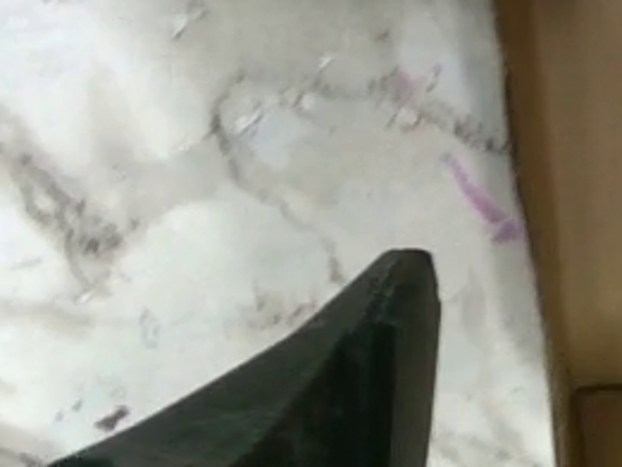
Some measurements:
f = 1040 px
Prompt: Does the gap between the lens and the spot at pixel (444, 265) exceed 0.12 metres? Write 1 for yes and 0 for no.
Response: 1

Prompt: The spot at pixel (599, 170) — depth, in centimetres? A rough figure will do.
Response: Around 20 centimetres

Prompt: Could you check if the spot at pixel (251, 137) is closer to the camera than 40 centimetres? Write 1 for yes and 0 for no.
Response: 1

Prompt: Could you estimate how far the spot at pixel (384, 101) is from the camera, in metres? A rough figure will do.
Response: Around 0.19 metres

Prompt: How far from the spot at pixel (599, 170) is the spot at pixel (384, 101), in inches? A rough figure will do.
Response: Around 2 inches

